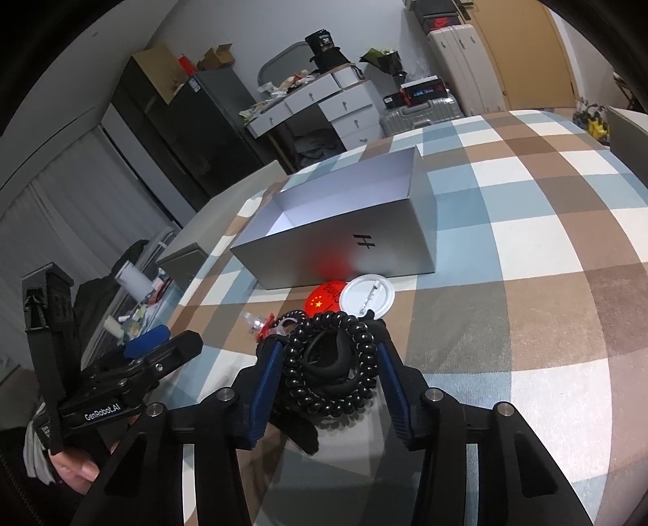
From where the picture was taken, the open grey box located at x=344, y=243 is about 180 mm away.
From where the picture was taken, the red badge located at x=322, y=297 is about 205 mm away.
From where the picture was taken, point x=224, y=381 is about 203 mm away.
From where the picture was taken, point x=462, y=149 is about 277 mm away.
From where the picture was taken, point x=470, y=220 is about 186 mm away.
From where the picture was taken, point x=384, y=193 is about 238 mm away.
